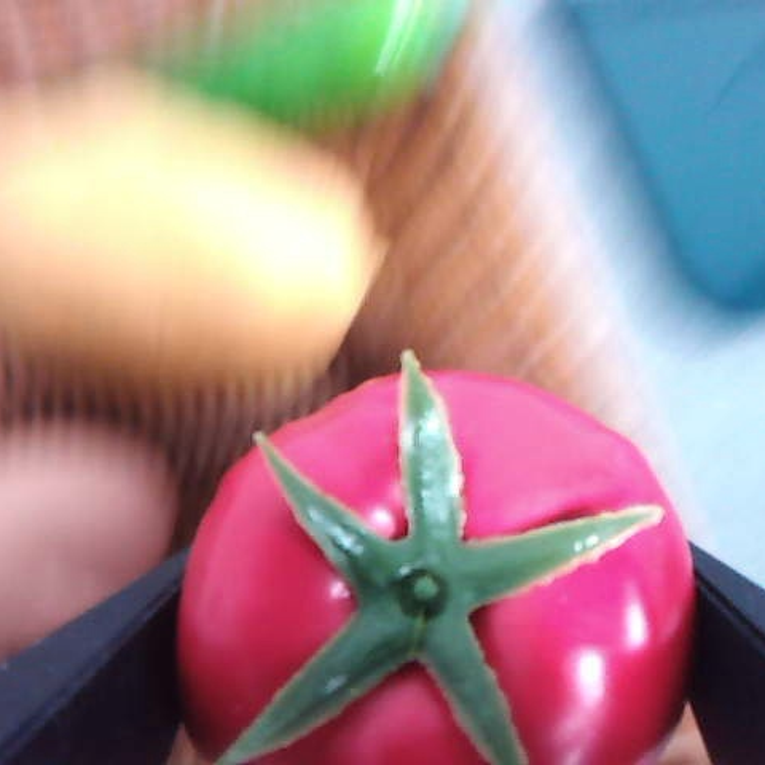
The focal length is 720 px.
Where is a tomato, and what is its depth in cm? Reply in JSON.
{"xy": [584, 644], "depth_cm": 9.3}
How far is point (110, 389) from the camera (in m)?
0.202
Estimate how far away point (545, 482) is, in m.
0.104
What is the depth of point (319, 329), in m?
0.202
